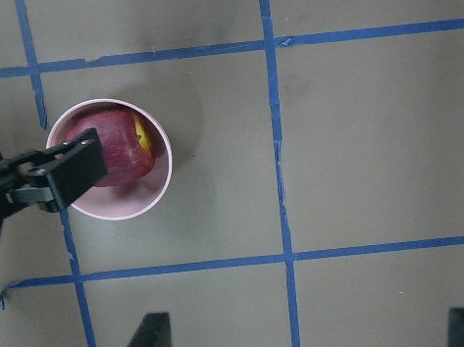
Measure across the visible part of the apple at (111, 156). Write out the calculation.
Physical size: about 7.3 cm
Opposite edges: (104, 109), (116, 184)
Size in pixels = sqrt((116 - 104)^2 + (184 - 109)^2) = 76 px
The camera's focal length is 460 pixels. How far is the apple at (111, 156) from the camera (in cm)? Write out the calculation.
Distance = focal length * physical size / size in pixels = 460 * 7.3 / 76 = 44.2 cm
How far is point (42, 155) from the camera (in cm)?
32.9
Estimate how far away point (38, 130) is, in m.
0.480
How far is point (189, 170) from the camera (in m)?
0.493
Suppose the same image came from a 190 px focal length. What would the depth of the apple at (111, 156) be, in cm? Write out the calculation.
Distance = focal length * physical size / size in pixels = 190 * 7.3 / 76 = 18.2 cm
